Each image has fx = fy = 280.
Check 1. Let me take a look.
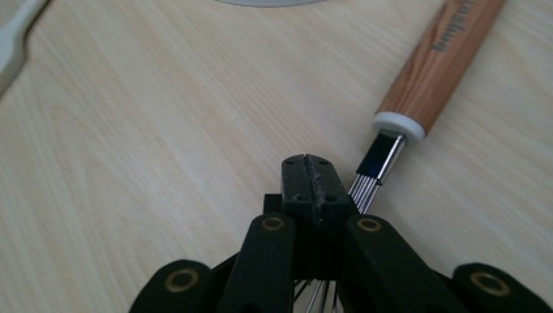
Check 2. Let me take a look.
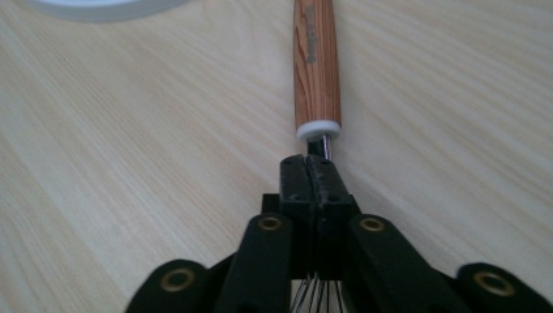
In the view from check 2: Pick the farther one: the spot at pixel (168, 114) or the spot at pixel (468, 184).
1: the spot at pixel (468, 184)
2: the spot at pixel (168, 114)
2
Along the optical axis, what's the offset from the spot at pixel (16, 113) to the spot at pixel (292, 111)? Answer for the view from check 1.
-25 millimetres.
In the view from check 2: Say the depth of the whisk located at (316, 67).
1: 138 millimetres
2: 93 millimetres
1
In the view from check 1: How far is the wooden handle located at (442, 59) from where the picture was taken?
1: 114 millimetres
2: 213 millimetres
1
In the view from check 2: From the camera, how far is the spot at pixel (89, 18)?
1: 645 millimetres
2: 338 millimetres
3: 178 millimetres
3
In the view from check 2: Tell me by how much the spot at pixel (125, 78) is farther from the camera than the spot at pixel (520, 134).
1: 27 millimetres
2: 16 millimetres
1
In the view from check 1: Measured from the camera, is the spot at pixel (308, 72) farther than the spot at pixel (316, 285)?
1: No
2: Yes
2
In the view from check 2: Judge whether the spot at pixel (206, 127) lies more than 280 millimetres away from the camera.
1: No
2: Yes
1
